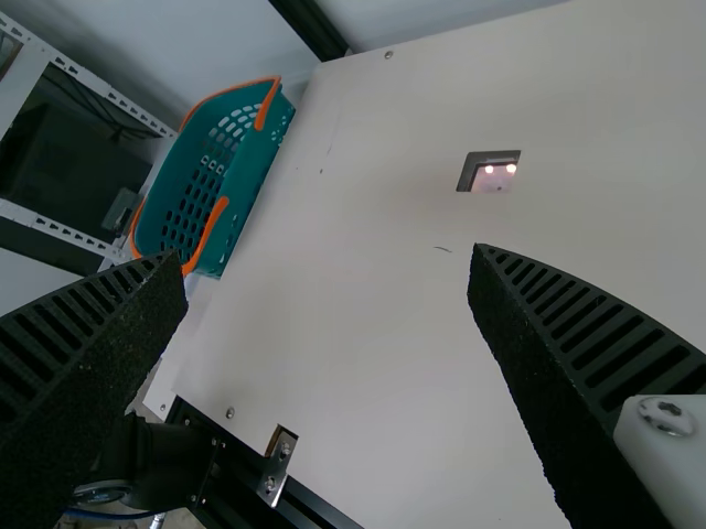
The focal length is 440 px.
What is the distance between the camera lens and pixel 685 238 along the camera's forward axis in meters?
0.335

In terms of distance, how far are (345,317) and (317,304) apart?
0.053m

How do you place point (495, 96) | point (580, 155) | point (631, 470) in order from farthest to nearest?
1. point (495, 96)
2. point (580, 155)
3. point (631, 470)

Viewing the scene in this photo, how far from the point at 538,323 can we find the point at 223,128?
939 mm

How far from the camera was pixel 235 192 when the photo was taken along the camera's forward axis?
687mm

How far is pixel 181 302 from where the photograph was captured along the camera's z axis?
0.388ft

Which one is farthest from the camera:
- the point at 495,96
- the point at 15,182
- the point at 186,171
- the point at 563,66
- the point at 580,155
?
the point at 15,182

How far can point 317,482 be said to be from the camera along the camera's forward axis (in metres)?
0.447

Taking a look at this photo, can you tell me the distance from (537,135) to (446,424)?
306 mm

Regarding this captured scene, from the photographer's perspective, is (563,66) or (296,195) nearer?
(563,66)

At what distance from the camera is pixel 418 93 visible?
583 millimetres

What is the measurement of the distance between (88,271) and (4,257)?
0.189 metres

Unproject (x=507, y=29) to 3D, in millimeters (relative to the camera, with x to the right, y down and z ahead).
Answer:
(191, -291, 531)

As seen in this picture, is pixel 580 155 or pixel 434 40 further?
pixel 434 40

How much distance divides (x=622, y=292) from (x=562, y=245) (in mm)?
66

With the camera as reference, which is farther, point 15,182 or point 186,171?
point 15,182

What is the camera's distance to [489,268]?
0.098 metres

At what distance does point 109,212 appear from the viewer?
116.6 cm

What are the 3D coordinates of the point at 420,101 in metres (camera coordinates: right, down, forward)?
(0.089, -0.215, 0.573)

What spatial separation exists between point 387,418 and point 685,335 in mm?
259

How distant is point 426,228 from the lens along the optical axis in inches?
19.25

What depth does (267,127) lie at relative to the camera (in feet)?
2.353

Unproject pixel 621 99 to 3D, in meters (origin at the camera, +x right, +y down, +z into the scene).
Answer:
(0.255, -0.157, 0.408)
